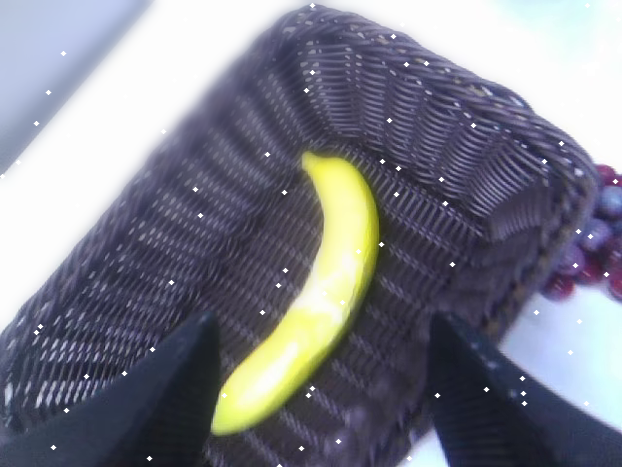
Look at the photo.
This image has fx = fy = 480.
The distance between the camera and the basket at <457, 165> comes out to 277 millimetres.
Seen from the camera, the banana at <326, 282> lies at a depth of 292 millimetres.
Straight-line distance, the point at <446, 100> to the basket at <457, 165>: 45 millimetres.
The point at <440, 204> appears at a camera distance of 309 millimetres.
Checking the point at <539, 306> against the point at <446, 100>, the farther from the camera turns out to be the point at <539, 306>.
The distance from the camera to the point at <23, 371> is 254 millimetres.
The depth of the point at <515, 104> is 230 millimetres.
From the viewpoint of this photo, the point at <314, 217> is 326 millimetres away.
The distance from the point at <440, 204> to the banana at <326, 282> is 90 millimetres.
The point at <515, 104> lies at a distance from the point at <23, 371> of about 284 millimetres.
